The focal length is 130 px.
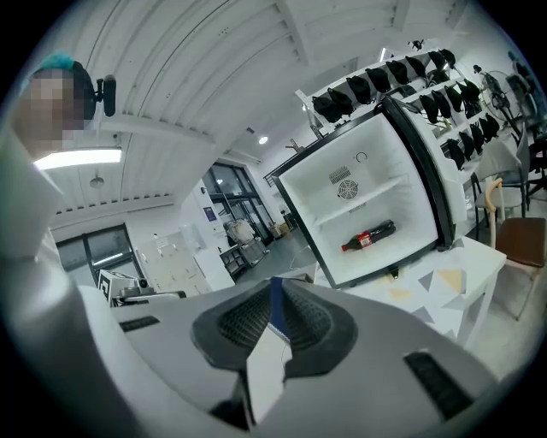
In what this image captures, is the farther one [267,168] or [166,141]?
[267,168]

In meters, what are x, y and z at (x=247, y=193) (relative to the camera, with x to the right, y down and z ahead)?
(-1.280, -1.114, 5.630)

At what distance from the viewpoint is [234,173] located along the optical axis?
18.247 ft

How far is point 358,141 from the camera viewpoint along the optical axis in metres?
0.36

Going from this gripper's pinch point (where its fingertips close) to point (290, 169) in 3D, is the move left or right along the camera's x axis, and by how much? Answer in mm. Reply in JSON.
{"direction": "right", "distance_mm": 50}

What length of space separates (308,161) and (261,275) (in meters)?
2.79

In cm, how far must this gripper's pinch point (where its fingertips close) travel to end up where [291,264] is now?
247.4

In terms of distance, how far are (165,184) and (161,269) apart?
1.59 m

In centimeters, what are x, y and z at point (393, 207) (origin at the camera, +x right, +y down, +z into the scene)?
(48.9, -4.7, 42.9)

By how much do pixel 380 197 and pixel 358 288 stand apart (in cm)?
37.3

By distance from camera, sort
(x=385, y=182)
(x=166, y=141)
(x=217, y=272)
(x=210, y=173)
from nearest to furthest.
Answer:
(x=385, y=182), (x=166, y=141), (x=217, y=272), (x=210, y=173)

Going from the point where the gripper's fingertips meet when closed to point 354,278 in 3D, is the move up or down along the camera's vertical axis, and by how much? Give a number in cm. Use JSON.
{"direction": "down", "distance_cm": 14.1}

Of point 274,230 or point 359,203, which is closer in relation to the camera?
point 359,203

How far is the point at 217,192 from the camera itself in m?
4.43

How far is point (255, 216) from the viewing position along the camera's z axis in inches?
214.80

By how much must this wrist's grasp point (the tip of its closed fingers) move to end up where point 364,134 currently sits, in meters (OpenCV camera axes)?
(0.290, -0.322, 0.217)

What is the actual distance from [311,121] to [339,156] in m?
1.16

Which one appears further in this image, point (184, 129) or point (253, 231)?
point (253, 231)

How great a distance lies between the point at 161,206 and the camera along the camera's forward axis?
91.76 inches

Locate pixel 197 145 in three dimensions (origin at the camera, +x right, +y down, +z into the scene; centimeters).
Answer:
(-124.2, -114.5, 168.8)

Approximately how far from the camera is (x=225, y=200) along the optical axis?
4595mm

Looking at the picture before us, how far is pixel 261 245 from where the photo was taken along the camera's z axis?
443.4 cm

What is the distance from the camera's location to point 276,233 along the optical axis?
528.1 cm

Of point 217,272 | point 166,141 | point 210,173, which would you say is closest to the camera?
point 166,141

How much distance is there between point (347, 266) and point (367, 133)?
0.47 metres

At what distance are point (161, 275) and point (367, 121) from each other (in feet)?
9.11

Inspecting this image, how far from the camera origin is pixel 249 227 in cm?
454.3
